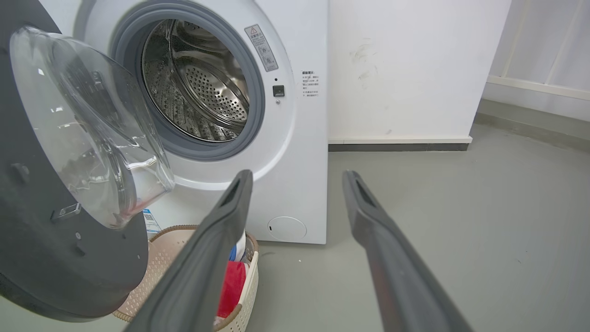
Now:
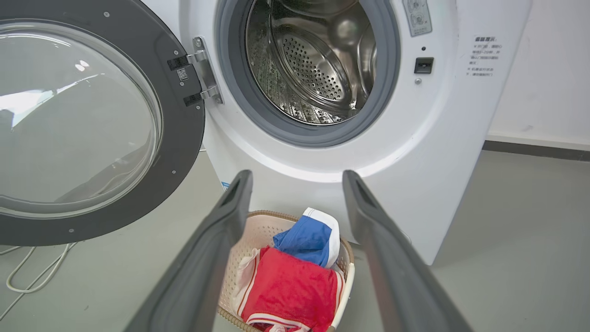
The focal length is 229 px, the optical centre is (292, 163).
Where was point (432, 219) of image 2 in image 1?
[314, 204]
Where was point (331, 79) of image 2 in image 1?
[234, 103]
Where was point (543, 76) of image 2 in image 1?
[391, 94]
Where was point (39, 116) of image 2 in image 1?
out of view
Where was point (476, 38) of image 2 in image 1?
[303, 72]
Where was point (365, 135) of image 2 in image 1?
[252, 145]
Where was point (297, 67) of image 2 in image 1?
[202, 93]
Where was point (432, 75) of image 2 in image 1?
[286, 97]
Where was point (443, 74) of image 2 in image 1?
[292, 96]
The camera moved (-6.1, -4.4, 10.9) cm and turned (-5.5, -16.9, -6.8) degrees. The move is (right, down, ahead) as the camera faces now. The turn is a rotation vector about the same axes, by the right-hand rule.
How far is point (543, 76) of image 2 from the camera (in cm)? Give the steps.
In image 1: (391, 94)
Lens distortion: too large to triangulate
Depth by eye ≈ 67.1 cm
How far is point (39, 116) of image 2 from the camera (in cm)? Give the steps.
In image 1: out of view, so can't triangulate
Depth by eye ≈ 32.4 cm
